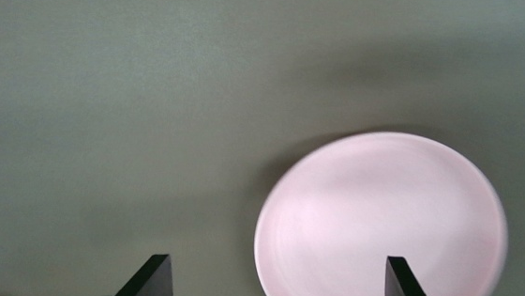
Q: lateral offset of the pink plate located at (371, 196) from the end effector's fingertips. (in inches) right 2.7
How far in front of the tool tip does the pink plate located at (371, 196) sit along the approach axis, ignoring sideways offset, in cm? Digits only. 14.2
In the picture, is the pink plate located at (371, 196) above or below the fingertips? above
